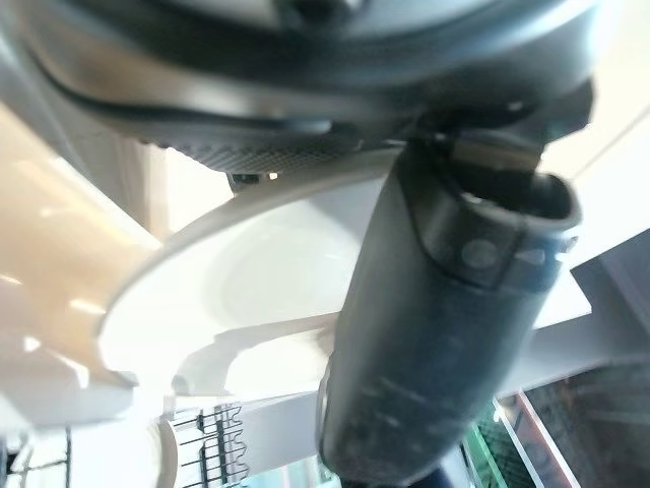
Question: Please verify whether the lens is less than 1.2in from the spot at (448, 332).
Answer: Nope

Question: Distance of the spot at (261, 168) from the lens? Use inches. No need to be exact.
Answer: 3in

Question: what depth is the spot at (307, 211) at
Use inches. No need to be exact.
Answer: 4in

